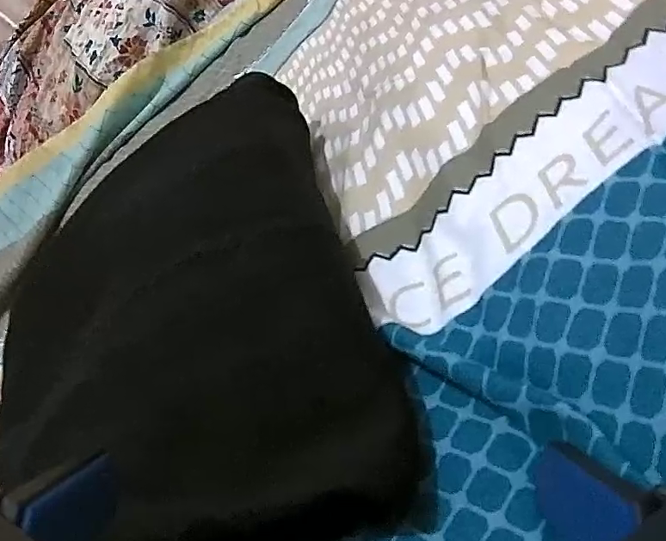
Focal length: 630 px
Can you estimate how far the point at (471, 378) is from the point at (379, 132), in cm? Answer: 13.7 cm.
Camera distance of the point at (553, 418), in cm? Answer: 14.0 cm.
Give an estimate of the distance between the point at (23, 103) and the point at (40, 414). In cm, please. Answer: 85.4 cm.
Let me know the depth of the point at (613, 78). In cm, please. Answer: 17.6 cm.
